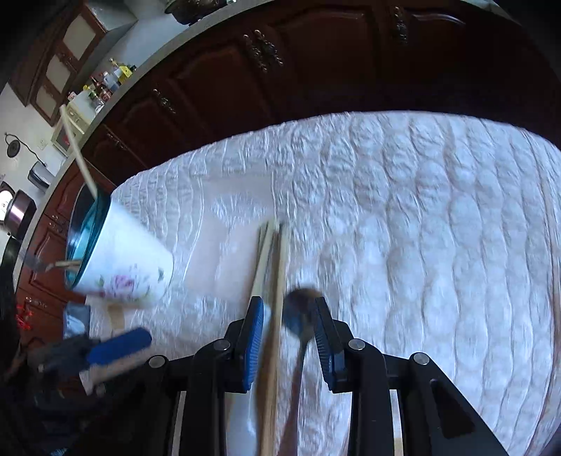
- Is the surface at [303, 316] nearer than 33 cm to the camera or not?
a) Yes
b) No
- a
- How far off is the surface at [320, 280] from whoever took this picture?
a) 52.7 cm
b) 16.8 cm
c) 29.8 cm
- b
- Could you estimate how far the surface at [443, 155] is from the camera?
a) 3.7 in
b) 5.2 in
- b
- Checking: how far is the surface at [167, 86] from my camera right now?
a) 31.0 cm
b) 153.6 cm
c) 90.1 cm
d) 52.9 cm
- d
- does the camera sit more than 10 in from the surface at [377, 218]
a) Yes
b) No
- b
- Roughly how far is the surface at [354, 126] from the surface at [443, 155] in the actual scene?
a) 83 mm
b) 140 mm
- a
